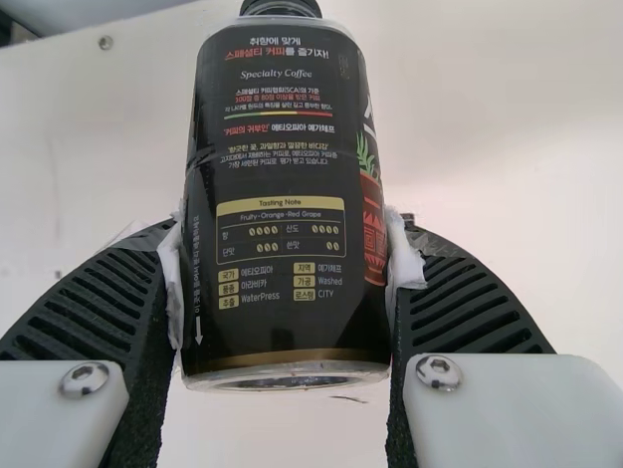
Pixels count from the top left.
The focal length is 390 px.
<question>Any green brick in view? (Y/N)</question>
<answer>N</answer>
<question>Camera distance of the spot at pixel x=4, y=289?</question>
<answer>335 millimetres</answer>
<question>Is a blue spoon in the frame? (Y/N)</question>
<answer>N</answer>
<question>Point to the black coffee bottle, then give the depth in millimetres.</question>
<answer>x=284, y=183, 96 millimetres</answer>
